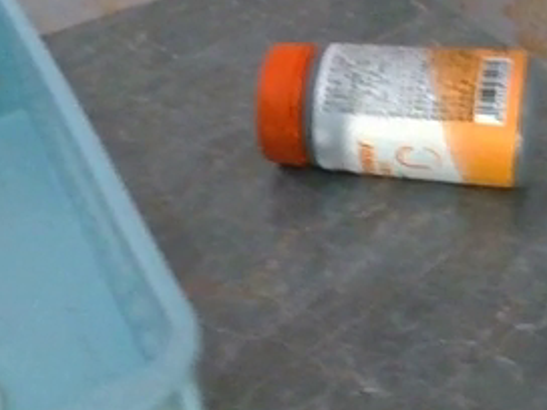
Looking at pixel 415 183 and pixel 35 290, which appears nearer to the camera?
pixel 35 290

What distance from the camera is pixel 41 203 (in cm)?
34.9

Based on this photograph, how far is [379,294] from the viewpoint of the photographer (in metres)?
0.288

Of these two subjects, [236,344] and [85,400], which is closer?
[85,400]

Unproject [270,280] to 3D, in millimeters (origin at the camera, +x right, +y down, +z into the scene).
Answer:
(-1, 29, 300)

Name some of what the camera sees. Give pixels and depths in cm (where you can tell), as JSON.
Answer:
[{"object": "orange pill bottle", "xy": [393, 111], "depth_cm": 30.4}, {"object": "blue basket", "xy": [143, 320]}]

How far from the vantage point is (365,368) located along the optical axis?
26.3cm

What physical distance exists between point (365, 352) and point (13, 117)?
9.37 inches

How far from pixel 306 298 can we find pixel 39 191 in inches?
5.57

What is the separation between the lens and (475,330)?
0.884 ft

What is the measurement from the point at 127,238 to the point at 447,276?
0.449ft

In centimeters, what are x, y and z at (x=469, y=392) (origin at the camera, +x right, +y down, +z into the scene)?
(6.2, 6.0, 25.1)

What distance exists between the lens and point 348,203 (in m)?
0.328

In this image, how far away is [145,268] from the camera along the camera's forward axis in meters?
0.189

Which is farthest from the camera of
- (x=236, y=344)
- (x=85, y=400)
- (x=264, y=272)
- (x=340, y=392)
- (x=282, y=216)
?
(x=282, y=216)

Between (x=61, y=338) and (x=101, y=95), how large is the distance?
0.573ft

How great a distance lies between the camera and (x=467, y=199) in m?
0.321

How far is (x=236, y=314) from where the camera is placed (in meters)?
0.289
